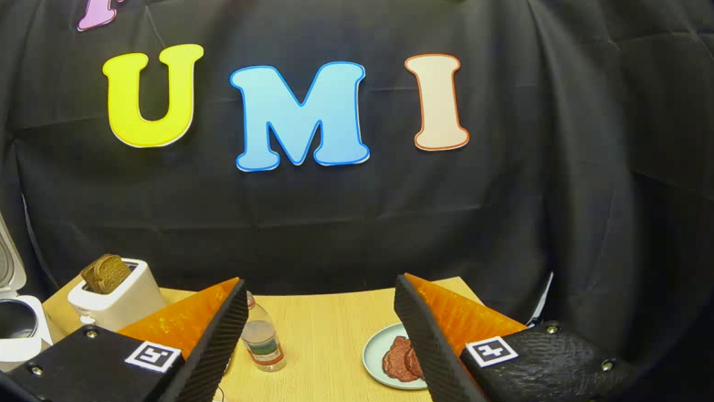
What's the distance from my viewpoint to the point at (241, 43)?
around 60.7 cm

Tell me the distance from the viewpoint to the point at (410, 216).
around 77.7 cm

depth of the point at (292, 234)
around 74.5 cm

